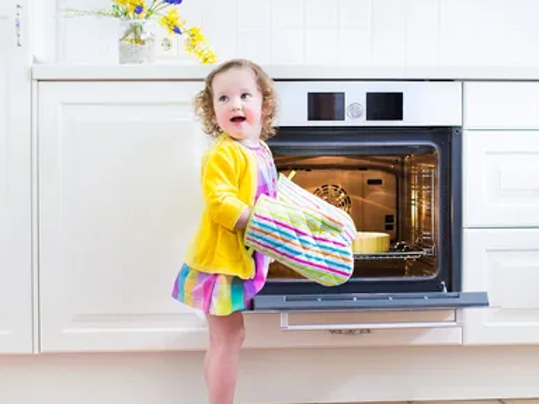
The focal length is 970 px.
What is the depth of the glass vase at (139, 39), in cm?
256.4
